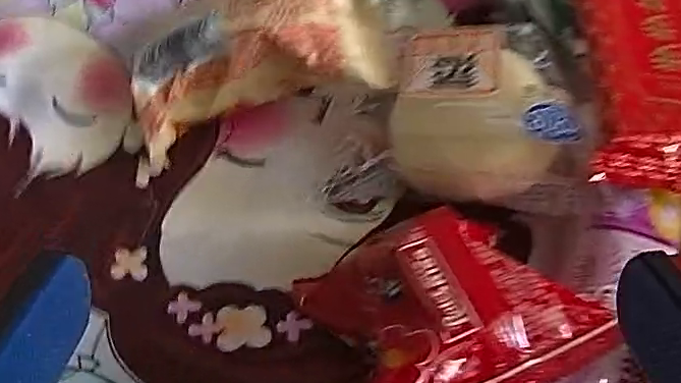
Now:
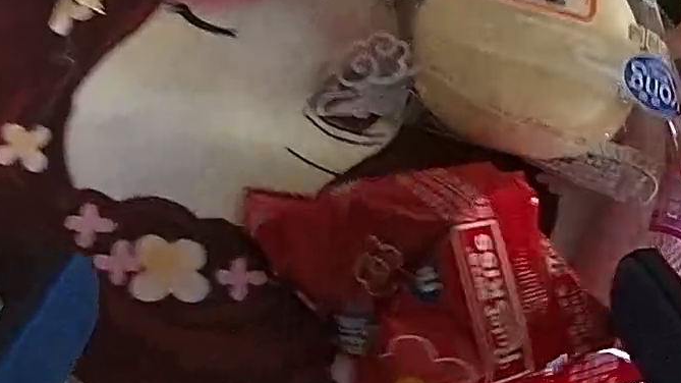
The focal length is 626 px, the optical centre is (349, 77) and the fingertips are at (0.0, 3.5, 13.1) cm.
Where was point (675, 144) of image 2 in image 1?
[585, 161]
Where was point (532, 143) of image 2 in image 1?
[480, 188]
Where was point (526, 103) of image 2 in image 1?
[470, 162]
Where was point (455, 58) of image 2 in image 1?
[411, 144]
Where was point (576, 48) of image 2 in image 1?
[485, 113]
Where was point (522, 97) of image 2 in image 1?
[466, 159]
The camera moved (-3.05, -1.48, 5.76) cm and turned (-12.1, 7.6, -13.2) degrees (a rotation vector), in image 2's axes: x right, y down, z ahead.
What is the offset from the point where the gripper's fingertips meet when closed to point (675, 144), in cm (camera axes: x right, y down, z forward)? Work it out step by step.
In image 1: (585, 161)
Lens distortion: too large to triangulate
Depth ~ 12.2 cm
Right of the camera ~ 7.1 cm
Down from the camera ~ 1.4 cm
Offset = (right, down, depth) - fingertips = (7.1, 1.4, 12.2) - (0.0, 3.5, 13.1) = (7.1, -2.1, -0.9) cm
Would the fingertips close on that exact spot? no
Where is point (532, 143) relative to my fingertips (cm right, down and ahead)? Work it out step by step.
In image 1: (480, 188)
Lens distortion: small
Without the rotation = (480, 188) rotated by (12.1, -7.6, 13.2) degrees = (381, 71)
Shift in x = 381 - 532 = -151 px
Pixels from centre = 381 - 349 = 32 px
Depth = (focal length * move right - pixels from centre * move ahead) / shift = (626 * (-3.05) - 32 * 5.76) / (-151) = (-1909.3 - 184.32) / (-151) = -2093.62 / (-151) = 13.9 cm
Right of the camera ~ 4.2 cm
Down from the camera ~ 1.5 cm
Offset = (right, down, depth) - fingertips = (4.2, 1.5, 13.9) - (0.0, 3.5, 13.1) = (4.2, -2.0, 0.8) cm
Would the fingertips close on that exact spot? maybe
